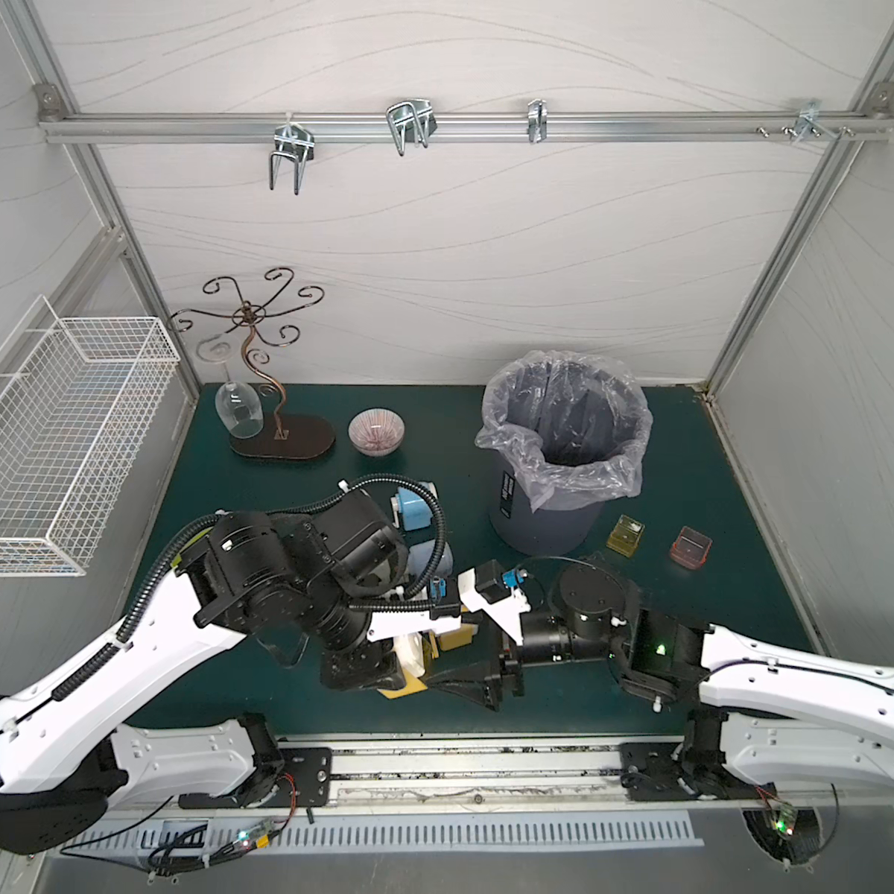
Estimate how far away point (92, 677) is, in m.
0.385
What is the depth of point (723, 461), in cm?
112.8
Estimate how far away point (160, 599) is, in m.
0.406
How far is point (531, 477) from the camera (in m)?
0.768
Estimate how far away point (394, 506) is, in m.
0.963
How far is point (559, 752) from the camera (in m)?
0.784
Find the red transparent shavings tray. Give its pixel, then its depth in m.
(690, 549), 0.975 m
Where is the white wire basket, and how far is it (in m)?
(27, 473), 0.698 m
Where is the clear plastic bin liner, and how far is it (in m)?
(568, 426), 0.973 m
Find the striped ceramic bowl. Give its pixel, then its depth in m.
(375, 431), 1.135 m
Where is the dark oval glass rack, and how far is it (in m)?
(308, 438), 1.133 m
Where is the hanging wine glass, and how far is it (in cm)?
(238, 408), 91.4 cm
